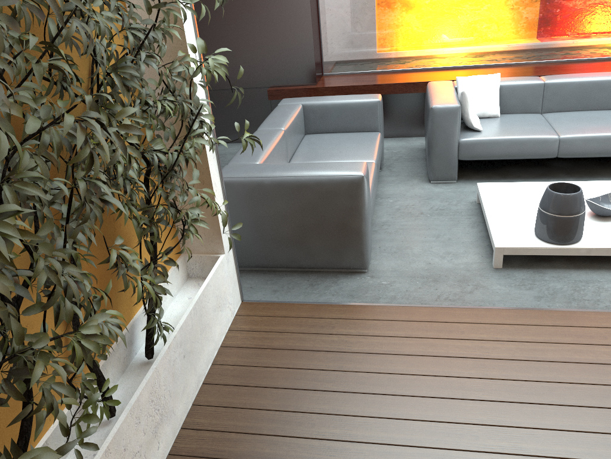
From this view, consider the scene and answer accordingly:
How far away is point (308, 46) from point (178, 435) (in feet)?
13.7

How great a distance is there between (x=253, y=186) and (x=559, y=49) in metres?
4.02

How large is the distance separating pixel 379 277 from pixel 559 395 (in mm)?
1238

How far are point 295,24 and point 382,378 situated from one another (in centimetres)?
398

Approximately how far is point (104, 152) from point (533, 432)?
75.0 inches

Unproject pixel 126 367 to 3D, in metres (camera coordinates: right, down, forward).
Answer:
(-0.78, 0.60, 2.30)

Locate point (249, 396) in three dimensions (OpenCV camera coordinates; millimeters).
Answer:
(-256, 766, 2430)

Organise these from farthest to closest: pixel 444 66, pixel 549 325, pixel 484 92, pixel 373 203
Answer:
1. pixel 444 66
2. pixel 484 92
3. pixel 373 203
4. pixel 549 325

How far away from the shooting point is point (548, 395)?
227cm

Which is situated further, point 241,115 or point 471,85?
point 241,115

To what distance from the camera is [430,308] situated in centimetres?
291

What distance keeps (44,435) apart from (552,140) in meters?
3.90

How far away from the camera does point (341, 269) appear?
3.34 m

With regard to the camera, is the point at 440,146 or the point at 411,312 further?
the point at 440,146

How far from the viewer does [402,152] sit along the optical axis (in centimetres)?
522

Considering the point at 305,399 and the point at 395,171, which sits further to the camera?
the point at 395,171

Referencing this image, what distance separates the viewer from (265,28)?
537cm

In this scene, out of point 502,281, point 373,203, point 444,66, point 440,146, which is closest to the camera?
point 502,281

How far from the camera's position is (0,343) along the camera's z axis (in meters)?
1.26

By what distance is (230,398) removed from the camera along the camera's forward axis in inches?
95.5

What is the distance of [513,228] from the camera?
334 centimetres

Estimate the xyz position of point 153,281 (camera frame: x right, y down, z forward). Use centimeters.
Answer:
(-55, 19, 193)

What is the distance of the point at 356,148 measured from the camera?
425 cm
